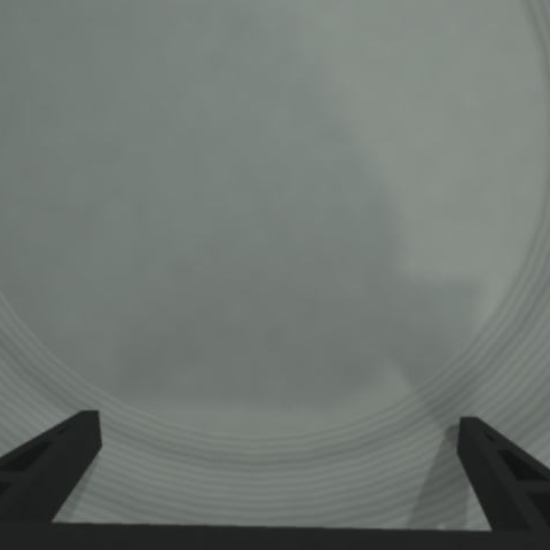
Say how the jaws should travel, in their own frame, to arrive at the plate seen at column 306, row 250.
=> 0.7cm to the right, then 4.4cm up, then 0.7cm forward
Which of the surface at column 458, row 56 and the surface at column 297, row 165 is closer to the fingertips?
=> the surface at column 297, row 165
